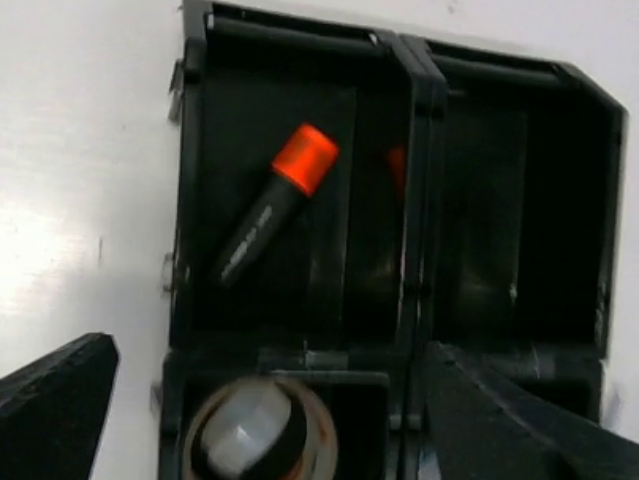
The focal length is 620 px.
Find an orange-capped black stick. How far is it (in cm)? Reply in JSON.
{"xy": [299, 167], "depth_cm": 35.3}
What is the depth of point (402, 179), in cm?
31.6
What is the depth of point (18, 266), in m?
0.335
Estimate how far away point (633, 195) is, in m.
0.440
